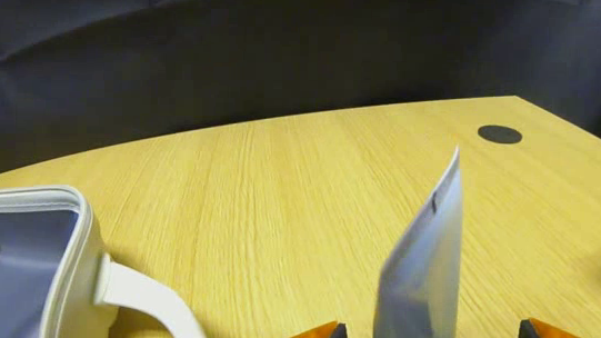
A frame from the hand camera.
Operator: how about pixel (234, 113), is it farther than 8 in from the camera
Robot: Yes.
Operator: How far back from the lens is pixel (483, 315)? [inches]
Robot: ~6.2 in.
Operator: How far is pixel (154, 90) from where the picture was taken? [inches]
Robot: ~16.8 in.
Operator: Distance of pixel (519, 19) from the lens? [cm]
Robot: ~41.2 cm.
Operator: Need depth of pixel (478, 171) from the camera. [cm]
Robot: ~29.1 cm.
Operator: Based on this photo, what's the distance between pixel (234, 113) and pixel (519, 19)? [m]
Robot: ~0.433 m.
